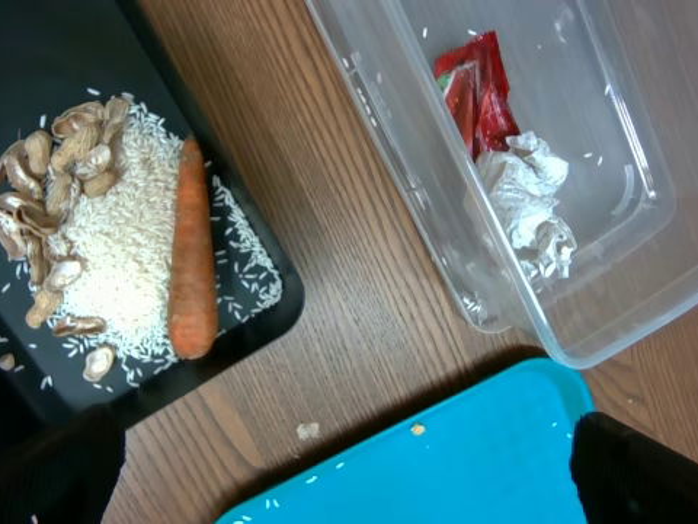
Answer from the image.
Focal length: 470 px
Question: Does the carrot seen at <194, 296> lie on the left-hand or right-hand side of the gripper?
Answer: left

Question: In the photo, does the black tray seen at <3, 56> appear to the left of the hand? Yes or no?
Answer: Yes

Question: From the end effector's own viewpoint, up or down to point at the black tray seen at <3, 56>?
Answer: up

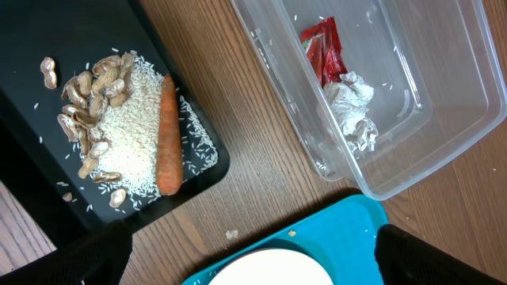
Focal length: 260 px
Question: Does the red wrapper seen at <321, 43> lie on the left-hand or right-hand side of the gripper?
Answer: right

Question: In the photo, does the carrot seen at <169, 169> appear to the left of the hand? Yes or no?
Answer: Yes

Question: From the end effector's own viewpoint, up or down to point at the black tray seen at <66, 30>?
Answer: up

